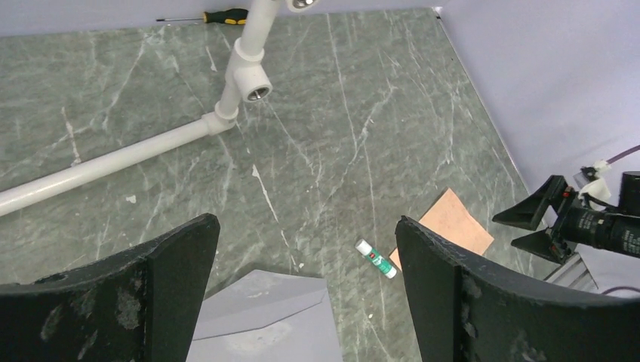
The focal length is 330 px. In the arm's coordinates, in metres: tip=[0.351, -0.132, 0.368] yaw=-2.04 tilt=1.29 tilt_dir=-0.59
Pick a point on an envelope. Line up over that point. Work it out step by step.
Envelope: pixel (265, 320)
Where the gripper would land: (218, 280)
Error right in the picture: about 0.070 m
Error up in the picture: about -0.052 m
Picture right, in the arm's axes = (cos(yaw), sin(yaw)) = (cos(-2.04), sin(-2.04)) = (-0.452, -0.892)
Picture up, in the arm's axes = (-sin(yaw), cos(yaw)) = (0.892, -0.452)
Move = error right * picture right + error up * picture up = 0.070 * (-0.452, -0.892) + (-0.052) * (0.892, -0.452) = (-0.078, -0.039) m
Target = tip + move = (0.351, -0.132) + (-0.078, -0.039) = (0.273, -0.171) m
Distance to move = sqrt((-0.078)^2 + (-0.039)^2) = 0.087 m
Already lined up (within 0.02 m)? 0.087 >= 0.02, so no
